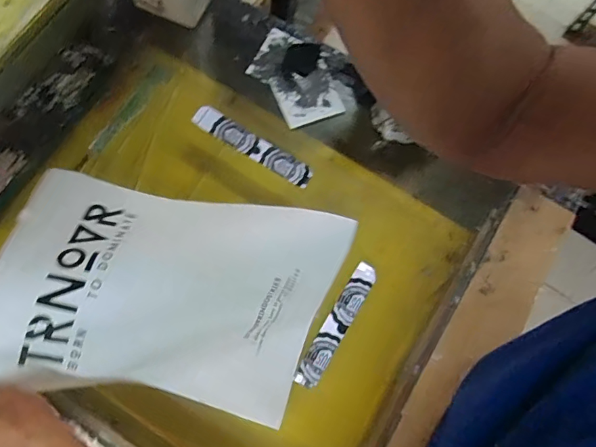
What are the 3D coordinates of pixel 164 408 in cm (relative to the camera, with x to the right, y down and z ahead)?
(-15.8, 22.0, 52.4)

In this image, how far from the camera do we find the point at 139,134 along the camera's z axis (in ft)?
2.004

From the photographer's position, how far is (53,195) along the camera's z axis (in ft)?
1.521

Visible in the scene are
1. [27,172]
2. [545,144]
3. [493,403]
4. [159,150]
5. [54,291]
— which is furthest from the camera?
[159,150]

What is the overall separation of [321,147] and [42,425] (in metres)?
0.468

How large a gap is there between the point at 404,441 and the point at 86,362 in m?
0.349

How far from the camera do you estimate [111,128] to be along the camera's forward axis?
605mm

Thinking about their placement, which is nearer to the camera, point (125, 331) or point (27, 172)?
point (125, 331)

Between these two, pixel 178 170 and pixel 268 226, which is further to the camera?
pixel 178 170

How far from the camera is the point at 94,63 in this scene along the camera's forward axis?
59.0 cm

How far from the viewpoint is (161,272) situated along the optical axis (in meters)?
0.455

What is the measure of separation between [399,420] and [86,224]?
1.321 ft

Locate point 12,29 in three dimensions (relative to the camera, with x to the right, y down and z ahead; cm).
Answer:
(-8.0, -5.4, 12.0)

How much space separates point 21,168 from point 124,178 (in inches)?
5.04

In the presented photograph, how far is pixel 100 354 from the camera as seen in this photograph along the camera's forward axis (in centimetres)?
42.6

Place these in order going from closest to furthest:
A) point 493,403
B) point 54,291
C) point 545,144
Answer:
1. point 545,144
2. point 493,403
3. point 54,291

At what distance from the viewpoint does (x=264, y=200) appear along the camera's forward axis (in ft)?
2.042

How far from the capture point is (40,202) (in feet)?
1.497

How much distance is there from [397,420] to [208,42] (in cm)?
53.8

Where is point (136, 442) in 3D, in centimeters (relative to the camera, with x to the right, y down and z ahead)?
(-18.5, 25.2, 50.2)

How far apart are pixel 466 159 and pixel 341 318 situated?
0.288 metres

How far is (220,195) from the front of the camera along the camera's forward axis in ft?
2.034
